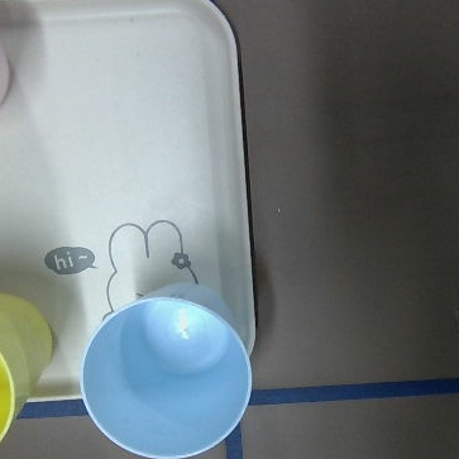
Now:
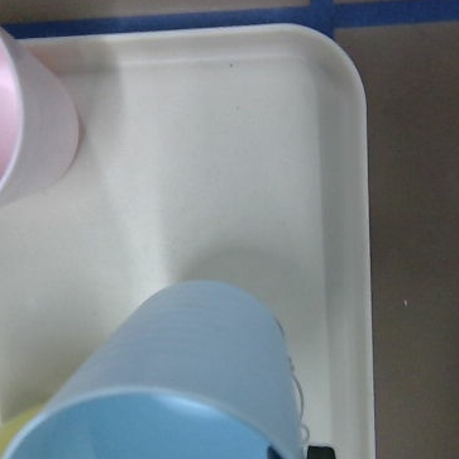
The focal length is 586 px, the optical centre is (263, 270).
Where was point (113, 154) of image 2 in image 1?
[38, 93]
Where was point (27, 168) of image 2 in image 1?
out of view
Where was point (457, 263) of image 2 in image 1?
[317, 178]
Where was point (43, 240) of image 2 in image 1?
out of view
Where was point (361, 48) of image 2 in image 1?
[233, 5]
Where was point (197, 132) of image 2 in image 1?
[106, 73]
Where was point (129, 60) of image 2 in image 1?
[48, 15]
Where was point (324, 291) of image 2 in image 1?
[213, 202]
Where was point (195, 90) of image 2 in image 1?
[102, 40]
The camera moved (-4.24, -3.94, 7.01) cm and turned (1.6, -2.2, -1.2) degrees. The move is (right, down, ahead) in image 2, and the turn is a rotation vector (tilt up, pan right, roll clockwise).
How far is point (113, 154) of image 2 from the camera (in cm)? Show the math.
In image 1: (38, 93)
Lens distortion: small
Corrected for the turn = (38, 93) rotated by (-1.6, 2.2, 1.2) degrees = (69, 109)
Disparity in y = 109 - 154 = -45 px
Pixels from centre = 109 - 270 = -161 px
Depth = (focal length * move down - pixels from centre * move ahead) / disparity = (586 * (-3.94) - (-161) * 7.01) / (-45) = (-2308.84 - (-1128.61)) / (-45) = -1180.23 / (-45) = 26.2 cm
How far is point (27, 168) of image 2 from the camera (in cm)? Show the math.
In image 1: out of view, so can't triangulate
Depth by eye ~ 19.2 cm
